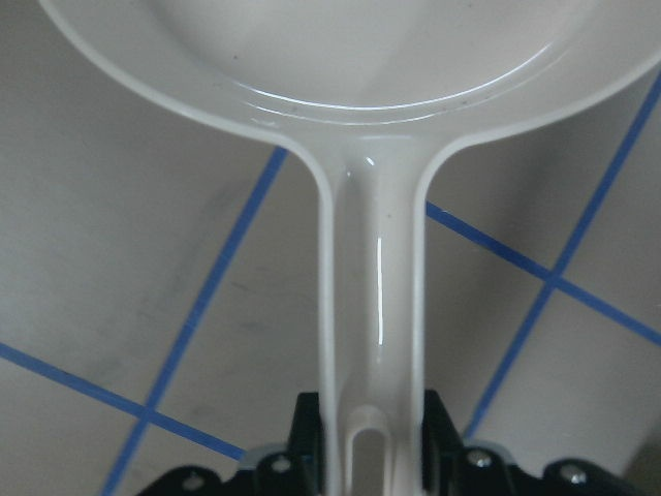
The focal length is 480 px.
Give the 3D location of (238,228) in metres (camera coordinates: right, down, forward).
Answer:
(-0.069, -0.015, 0.351)

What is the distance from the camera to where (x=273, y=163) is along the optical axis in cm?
34.8

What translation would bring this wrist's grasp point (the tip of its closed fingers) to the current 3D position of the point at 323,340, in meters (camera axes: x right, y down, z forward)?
(-0.015, -0.031, -0.019)

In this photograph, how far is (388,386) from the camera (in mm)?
139

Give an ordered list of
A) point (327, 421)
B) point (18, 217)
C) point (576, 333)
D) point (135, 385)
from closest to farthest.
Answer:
point (327, 421)
point (18, 217)
point (135, 385)
point (576, 333)

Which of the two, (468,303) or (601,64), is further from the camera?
(468,303)

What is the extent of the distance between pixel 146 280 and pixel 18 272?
0.289ft

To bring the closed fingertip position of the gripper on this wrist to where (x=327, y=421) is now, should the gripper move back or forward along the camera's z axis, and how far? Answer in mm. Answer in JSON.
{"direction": "back", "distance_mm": 27}

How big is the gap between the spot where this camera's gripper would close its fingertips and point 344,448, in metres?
0.026

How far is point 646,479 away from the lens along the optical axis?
0.417 m

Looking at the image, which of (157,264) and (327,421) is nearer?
(327,421)

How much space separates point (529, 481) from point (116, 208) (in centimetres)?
31.4

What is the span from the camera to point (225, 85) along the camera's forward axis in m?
0.177

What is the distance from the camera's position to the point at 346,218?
141mm

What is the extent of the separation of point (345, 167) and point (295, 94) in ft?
0.187

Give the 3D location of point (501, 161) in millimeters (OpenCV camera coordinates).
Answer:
(130, -67, 367)

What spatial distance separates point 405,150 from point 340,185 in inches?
0.83

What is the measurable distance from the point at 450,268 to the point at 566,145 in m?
0.131

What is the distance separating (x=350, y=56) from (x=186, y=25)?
0.198ft

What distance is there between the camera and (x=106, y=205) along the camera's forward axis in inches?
13.34

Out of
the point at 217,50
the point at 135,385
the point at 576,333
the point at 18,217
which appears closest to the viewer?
the point at 217,50

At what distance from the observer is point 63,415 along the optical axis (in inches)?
13.95

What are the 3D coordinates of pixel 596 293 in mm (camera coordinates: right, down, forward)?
(215, 36, 389)

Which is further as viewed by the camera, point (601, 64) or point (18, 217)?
point (18, 217)

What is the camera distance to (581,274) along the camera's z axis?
0.385 meters

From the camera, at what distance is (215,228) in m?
0.350

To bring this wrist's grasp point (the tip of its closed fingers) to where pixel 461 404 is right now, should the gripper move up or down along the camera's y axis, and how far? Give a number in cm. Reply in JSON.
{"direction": "down", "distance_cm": 6.7}
